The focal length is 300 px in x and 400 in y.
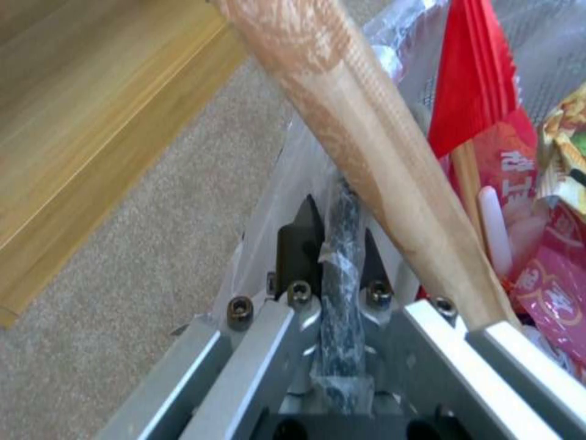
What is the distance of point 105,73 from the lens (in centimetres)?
51.1

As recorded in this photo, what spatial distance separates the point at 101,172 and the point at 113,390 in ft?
0.804

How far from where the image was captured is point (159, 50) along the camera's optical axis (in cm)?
54.3

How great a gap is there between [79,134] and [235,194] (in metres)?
0.252

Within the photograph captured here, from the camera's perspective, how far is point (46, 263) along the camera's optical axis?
43.9 centimetres

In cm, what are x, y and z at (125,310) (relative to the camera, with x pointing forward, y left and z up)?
(44.6, 25.1, -10.1)

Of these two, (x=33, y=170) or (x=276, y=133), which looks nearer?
(x=33, y=170)

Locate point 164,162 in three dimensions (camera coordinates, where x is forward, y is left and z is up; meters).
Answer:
(0.557, 0.239, 0.084)

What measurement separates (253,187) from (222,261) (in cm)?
12.3

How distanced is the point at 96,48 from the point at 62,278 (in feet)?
1.031

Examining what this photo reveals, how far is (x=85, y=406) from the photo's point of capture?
0.393 meters

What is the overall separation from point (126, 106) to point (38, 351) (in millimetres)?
301

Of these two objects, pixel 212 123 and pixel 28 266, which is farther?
pixel 212 123

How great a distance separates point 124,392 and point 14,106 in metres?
0.386

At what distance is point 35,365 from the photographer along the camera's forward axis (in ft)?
1.345

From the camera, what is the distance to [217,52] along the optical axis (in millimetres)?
592

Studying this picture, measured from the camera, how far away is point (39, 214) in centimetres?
40.3

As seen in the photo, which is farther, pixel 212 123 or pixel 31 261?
pixel 212 123

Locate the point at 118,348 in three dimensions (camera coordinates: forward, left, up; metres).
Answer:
(0.425, 0.250, -0.136)

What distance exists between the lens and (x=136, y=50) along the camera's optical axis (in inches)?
21.24

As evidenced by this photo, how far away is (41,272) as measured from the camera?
0.437 metres
